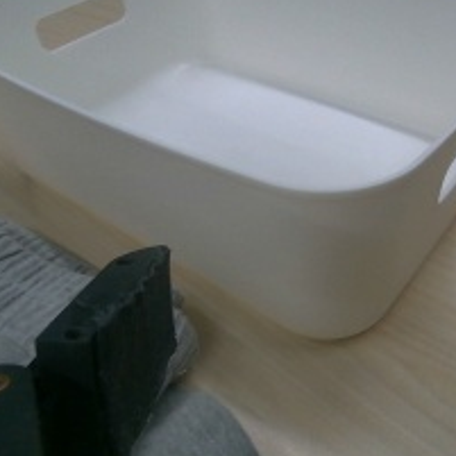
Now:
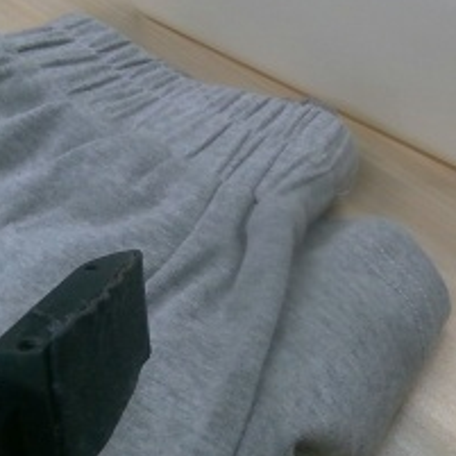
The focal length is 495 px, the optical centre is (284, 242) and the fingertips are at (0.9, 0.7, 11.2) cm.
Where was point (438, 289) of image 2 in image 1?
out of view
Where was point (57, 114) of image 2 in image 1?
out of view
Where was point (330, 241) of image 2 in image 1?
[163, 424]
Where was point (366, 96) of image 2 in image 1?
[209, 271]
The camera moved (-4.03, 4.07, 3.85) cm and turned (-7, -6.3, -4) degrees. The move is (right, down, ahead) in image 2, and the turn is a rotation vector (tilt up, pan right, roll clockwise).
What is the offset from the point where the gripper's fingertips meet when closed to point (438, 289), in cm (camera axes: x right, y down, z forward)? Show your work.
Same point in image 1: out of view, so can't triangulate
Depth by eye ≈ 13.9 cm
Right of the camera = (x − centre x) × depth ÷ focal length = (438 − 284) × 13.9 ÷ 495 = 4.3 cm
Down from the camera = (y − centre y) × depth ÷ focal length = (289 − 242) × 13.9 ÷ 495 = 1.3 cm
Offset = (right, down, depth) − fingertips = (4.3, 1.3, 13.9) − (0.9, 0.7, 11.2) = (3.4, 0.6, 2.7) cm
Between the fingers? no
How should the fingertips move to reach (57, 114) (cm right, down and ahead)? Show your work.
Same point in image 1: out of view, so can't triangulate
Depth by eye ≈ 16.8 cm
Right of the camera = (x − centre x) × depth ÷ focal length = (57 − 284) × 16.8 ÷ 495 = -7.7 cm
Down from the camera = (y − centre y) × depth ÷ focal length = (114 − 242) × 16.8 ÷ 495 = -4.3 cm
Offset = (right, down, depth) − fingertips = (-7.7, -4.3, 16.8) − (0.9, 0.7, 11.2) = (-8.6, -5.0, 5.6) cm
Between the fingers? no
